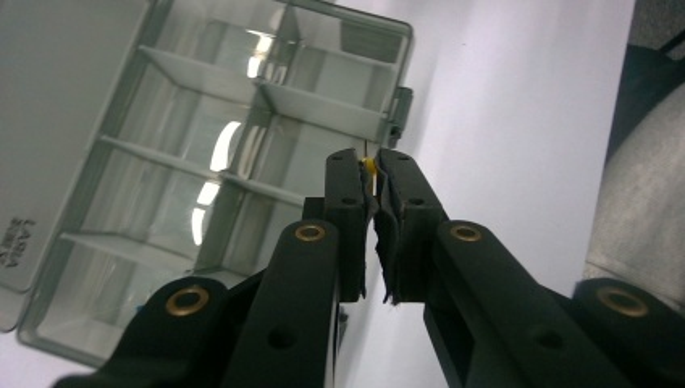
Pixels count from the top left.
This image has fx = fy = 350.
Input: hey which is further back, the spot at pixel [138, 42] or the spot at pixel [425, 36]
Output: the spot at pixel [425, 36]
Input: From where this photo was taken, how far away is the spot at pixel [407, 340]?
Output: 189 mm
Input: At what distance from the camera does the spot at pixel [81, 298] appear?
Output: 191 mm
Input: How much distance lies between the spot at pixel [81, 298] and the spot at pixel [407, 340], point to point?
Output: 181 mm
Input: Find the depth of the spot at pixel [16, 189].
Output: 195 mm
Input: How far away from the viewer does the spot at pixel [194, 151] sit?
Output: 204 mm
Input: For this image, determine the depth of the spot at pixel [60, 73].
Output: 210 mm
